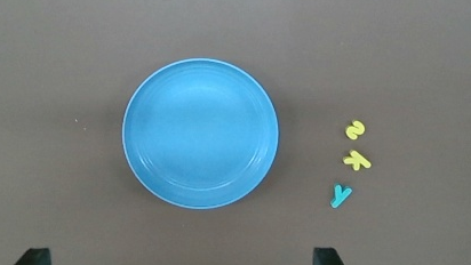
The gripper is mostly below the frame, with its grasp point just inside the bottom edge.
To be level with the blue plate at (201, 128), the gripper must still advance 16 inches.
